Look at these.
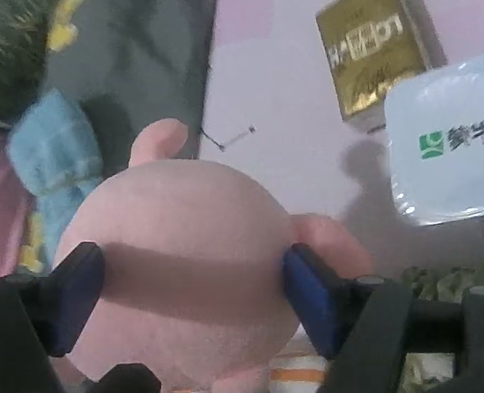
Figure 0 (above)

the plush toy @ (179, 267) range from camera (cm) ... 13
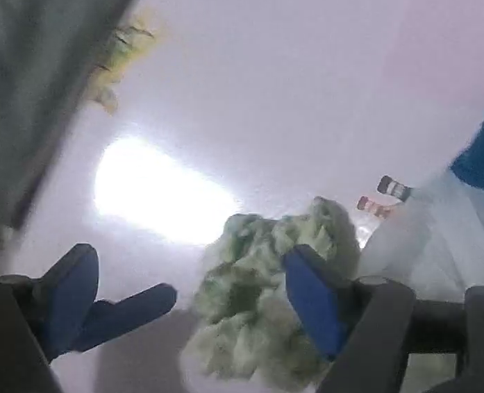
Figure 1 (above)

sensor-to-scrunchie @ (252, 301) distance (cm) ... 22
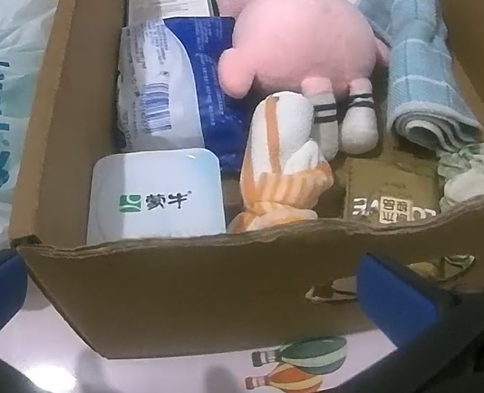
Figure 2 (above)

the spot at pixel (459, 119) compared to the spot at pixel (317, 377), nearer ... spot at pixel (317, 377)
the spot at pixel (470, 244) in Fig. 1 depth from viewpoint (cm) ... 17
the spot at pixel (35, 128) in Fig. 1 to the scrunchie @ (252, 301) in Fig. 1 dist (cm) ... 19
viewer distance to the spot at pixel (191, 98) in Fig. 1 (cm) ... 28
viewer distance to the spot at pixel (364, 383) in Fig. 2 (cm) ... 7
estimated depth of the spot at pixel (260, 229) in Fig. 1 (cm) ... 23
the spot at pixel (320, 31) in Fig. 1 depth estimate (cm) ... 26
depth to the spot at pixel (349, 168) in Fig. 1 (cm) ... 25
